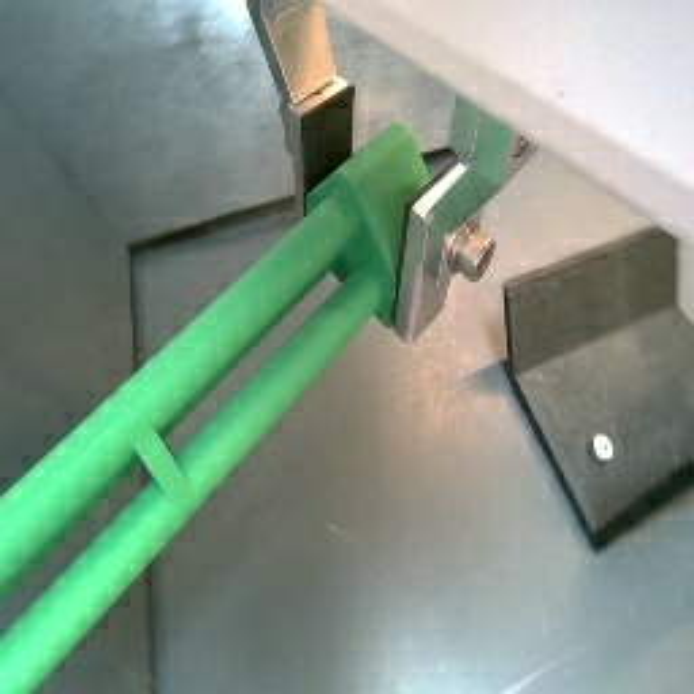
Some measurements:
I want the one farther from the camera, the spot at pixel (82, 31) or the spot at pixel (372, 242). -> the spot at pixel (82, 31)
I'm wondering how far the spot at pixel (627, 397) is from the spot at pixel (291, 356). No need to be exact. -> 204 mm
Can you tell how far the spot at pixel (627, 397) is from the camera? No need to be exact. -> 234 mm
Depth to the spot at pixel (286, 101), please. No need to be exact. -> 143 mm
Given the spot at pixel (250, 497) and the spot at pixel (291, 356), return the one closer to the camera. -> the spot at pixel (291, 356)
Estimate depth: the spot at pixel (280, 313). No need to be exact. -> 129 mm
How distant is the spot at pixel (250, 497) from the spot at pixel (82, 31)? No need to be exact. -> 233 mm
